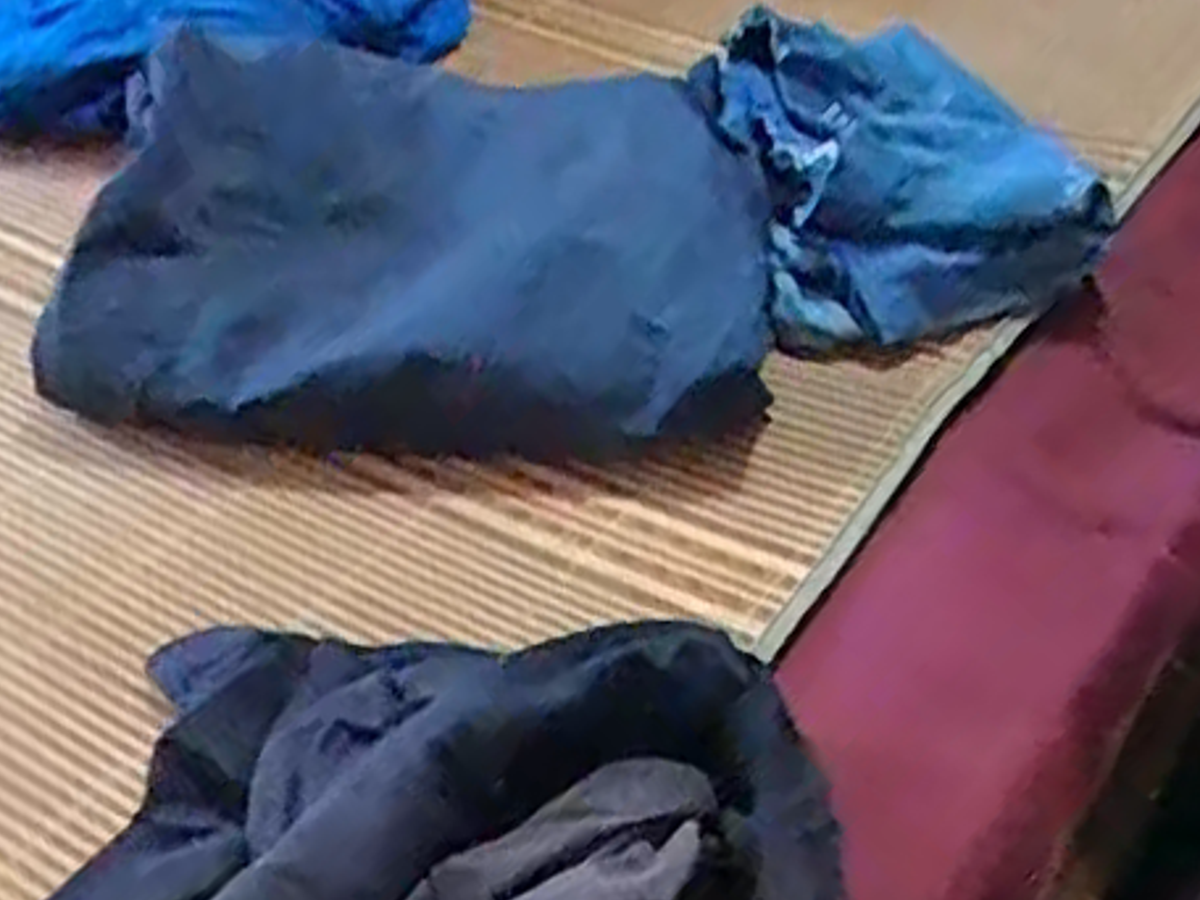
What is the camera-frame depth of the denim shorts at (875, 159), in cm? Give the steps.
Opposite edges: (689, 74), (1114, 227)
Real span across the line of sight ~ 20.8 cm
Span in pixels = sqrt((1114 - 689)**2 + (227 - 74)**2) = 452 px
Focal length ~ 1590 px
Depth = focal length * real span / span in pixels = 1590 * 20.8 / 452 = 73.2 cm
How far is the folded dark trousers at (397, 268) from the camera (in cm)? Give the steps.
Opposite edges: (77, 230), (768, 291)
Real span across the line of sight ~ 30.8 cm
Span in pixels = sqrt((768 - 77)**2 + (291 - 230)**2) = 694 px
Depth = focal length * real span / span in pixels = 1590 * 30.8 / 694 = 70.6 cm
